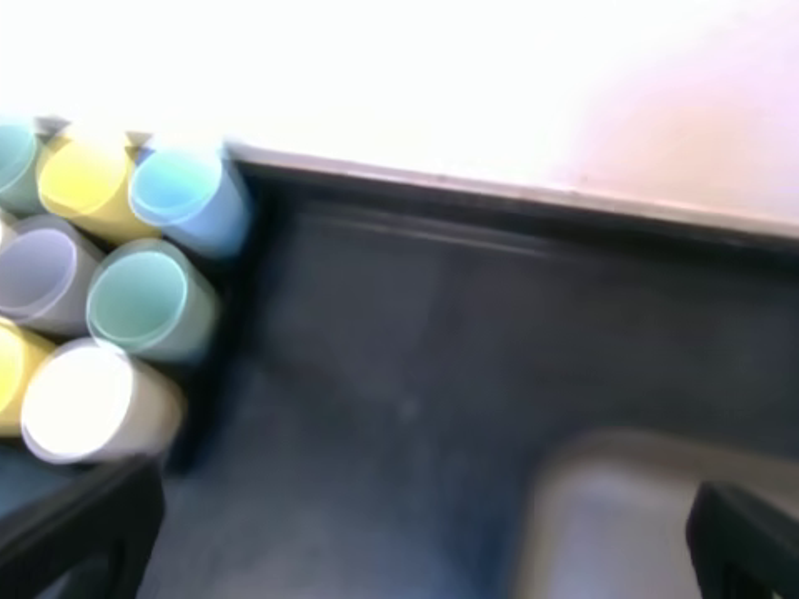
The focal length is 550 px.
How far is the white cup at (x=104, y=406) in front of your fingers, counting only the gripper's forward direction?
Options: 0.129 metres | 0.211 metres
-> 0.211 metres
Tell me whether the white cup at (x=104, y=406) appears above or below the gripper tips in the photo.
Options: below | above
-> above
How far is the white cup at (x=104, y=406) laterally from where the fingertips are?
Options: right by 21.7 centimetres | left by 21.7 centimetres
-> left by 21.7 centimetres
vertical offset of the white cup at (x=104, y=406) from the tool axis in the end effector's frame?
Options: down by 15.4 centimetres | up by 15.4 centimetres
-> down by 15.4 centimetres
